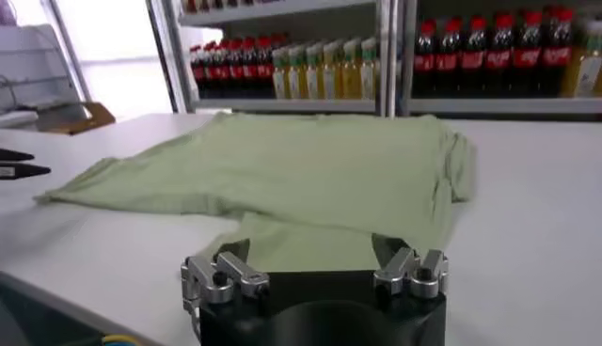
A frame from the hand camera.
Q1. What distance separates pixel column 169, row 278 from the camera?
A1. I'd say 26 centimetres.

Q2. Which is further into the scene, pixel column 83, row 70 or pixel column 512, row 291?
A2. Pixel column 83, row 70, I'd say.

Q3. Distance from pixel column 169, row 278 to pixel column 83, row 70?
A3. About 332 centimetres.

